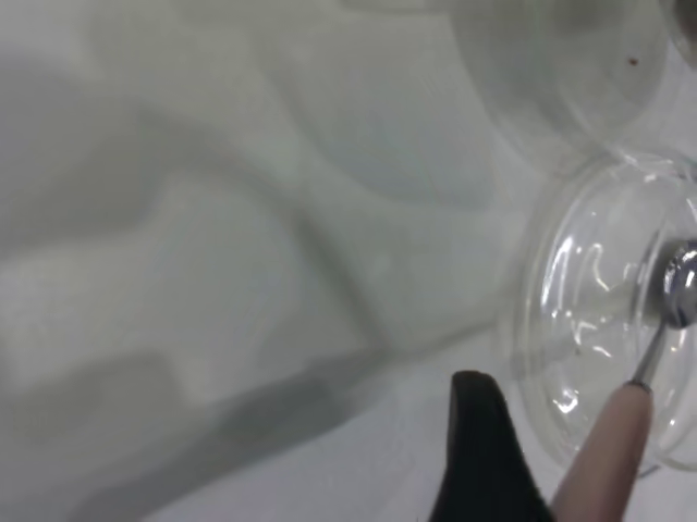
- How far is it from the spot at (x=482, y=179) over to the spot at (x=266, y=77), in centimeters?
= 6.0
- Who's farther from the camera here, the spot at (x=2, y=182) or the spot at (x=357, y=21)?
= spot at (x=357, y=21)
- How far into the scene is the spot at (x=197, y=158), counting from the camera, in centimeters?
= 11.5
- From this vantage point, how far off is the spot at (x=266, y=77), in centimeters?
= 12.2
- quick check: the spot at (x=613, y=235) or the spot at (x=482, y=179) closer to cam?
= spot at (x=482, y=179)
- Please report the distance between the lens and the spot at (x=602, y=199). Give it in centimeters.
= 18.5
